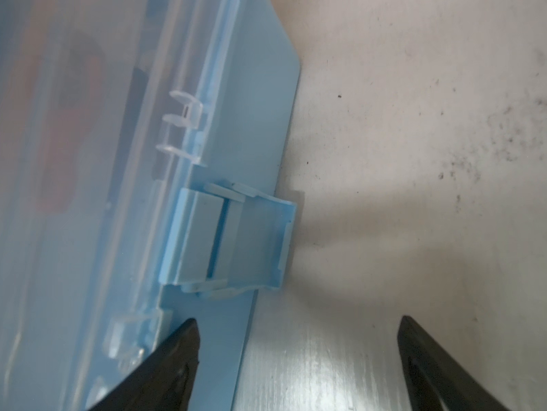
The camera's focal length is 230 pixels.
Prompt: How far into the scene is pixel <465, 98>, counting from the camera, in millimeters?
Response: It's 107 millimeters away.

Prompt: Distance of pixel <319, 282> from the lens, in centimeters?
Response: 12.6 centimeters.

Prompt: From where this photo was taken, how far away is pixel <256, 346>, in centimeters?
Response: Somewhere near 13.8 centimeters.

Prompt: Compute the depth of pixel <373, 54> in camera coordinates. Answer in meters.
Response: Maybe 0.135 meters.

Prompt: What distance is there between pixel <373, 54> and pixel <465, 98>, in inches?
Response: Just about 2.2 inches.

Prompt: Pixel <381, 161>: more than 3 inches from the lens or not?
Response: yep

